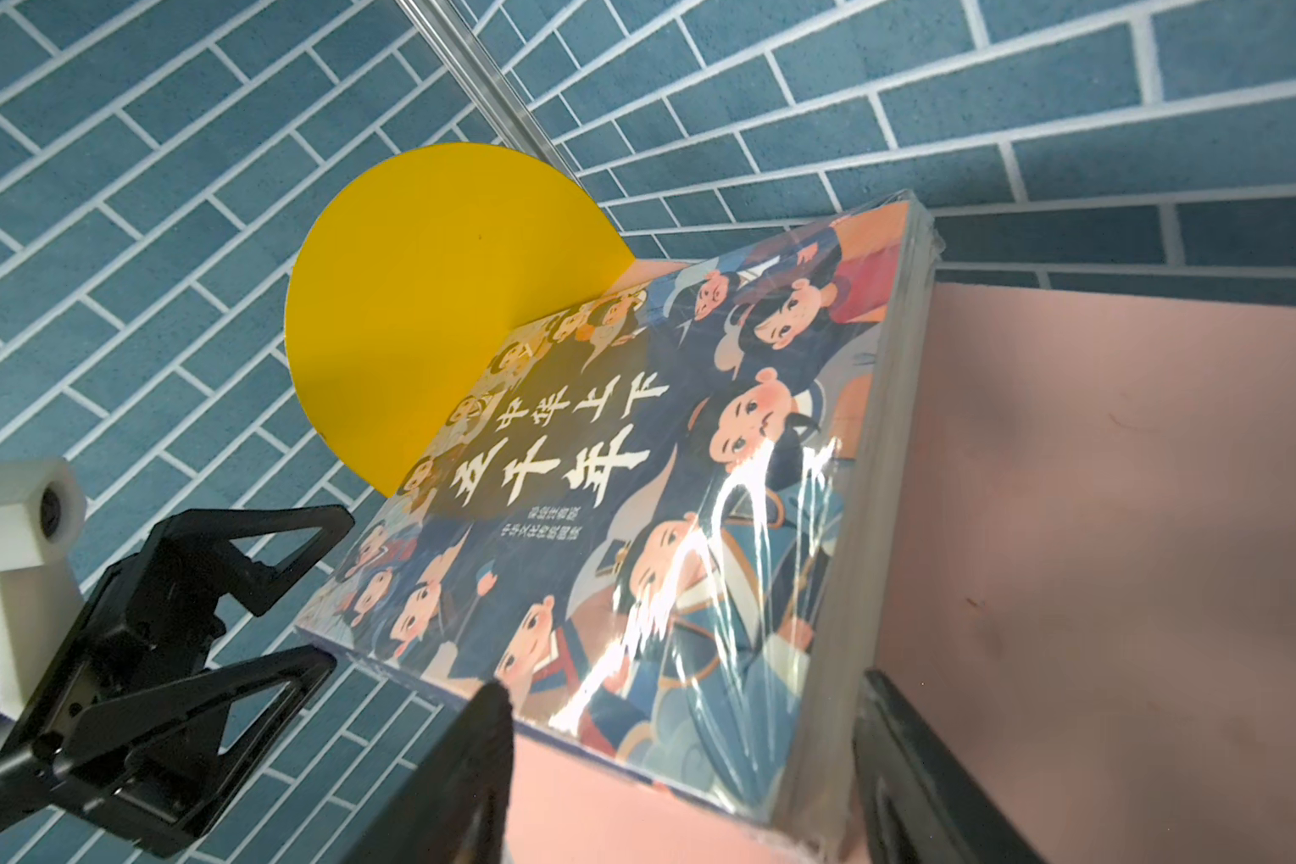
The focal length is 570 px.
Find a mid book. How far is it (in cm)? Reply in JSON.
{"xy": [628, 543], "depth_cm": 15.6}
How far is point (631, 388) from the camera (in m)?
0.215
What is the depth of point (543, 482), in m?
0.208
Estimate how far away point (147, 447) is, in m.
0.525
